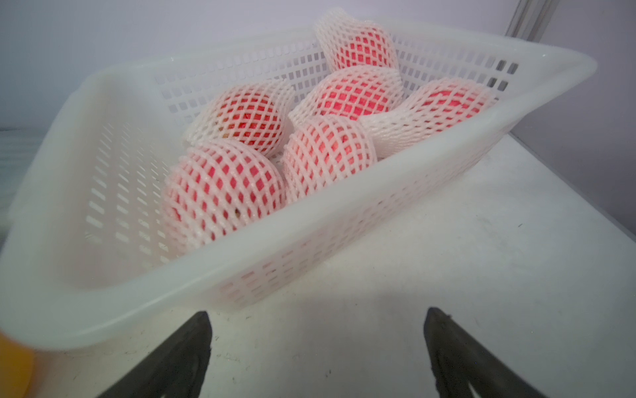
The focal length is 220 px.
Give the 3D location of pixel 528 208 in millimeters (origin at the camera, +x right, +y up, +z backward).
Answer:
(202, -12, -209)

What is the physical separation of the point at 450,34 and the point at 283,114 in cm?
19.7

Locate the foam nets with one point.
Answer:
(382, 136)

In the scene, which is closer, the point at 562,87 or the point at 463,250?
the point at 562,87

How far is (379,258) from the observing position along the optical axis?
179mm

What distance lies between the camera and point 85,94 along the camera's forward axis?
0.526 feet

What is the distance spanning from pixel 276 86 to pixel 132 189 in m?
0.161

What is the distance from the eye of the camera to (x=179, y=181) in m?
0.139

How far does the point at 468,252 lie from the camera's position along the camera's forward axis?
7.11 inches

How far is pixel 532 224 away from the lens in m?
0.197

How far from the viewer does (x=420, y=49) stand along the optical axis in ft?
0.879

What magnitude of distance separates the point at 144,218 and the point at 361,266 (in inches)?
6.02

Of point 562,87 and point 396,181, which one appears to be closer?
point 396,181

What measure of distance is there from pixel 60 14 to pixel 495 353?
22.80 inches

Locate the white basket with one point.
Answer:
(240, 244)

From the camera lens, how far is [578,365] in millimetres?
130

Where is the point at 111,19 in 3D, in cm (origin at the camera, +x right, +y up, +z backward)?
(-28.0, 22.5, -30.6)

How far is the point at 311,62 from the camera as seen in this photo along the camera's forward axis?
29.7 cm

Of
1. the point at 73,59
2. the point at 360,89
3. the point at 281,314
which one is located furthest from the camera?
the point at 73,59
